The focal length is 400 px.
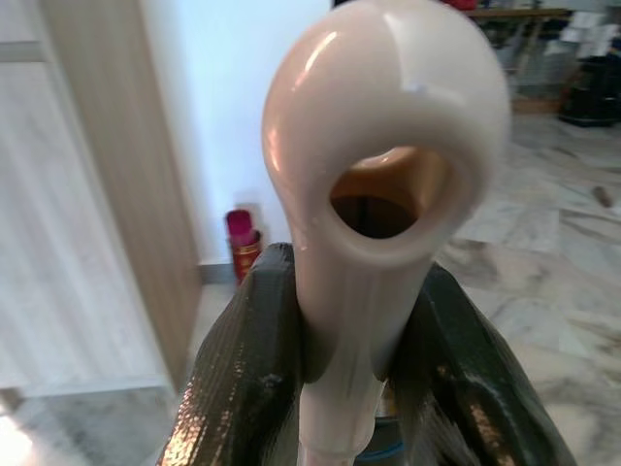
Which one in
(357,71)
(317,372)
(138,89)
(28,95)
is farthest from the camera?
(138,89)

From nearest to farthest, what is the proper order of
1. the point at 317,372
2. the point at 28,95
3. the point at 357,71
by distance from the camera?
the point at 357,71
the point at 317,372
the point at 28,95

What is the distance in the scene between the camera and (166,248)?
3.053 ft

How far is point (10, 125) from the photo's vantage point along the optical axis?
57.3 cm

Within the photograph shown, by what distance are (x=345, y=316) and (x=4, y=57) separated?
0.671 m

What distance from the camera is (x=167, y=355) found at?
2.901ft

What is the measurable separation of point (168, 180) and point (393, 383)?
0.996 meters

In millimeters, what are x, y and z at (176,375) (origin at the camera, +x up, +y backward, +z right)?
(-340, -934, -332)

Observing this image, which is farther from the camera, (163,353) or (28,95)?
(163,353)

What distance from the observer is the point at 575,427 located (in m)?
0.881

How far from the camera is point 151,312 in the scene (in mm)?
813

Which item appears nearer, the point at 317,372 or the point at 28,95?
the point at 317,372

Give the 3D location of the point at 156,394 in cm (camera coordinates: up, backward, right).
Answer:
(-38.7, -93.4, -37.9)

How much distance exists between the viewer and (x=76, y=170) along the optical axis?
620 millimetres

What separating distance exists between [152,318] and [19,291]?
0.240 metres

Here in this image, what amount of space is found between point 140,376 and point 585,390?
1.057 metres

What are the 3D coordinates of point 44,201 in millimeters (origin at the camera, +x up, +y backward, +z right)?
(51, -641, -445)

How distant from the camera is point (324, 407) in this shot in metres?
0.091

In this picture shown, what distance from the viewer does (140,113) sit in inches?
33.07

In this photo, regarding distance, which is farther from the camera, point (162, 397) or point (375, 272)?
point (162, 397)

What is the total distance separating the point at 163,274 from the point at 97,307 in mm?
163

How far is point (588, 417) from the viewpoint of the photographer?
2.953ft
